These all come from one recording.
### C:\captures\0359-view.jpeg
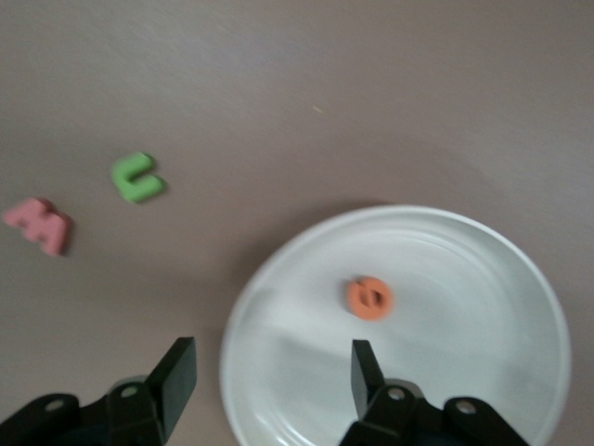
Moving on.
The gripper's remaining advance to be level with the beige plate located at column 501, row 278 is 1.8in.
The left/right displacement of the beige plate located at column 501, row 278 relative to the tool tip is 5.1in right.
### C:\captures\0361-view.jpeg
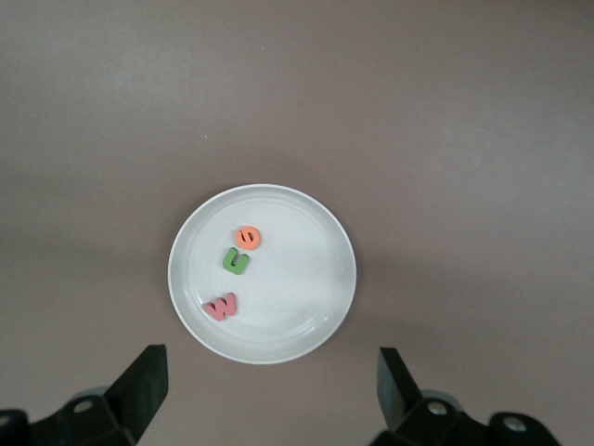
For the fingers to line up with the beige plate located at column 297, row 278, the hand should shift 0.4in right.
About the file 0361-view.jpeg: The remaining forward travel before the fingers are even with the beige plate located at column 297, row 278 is 9.3in.
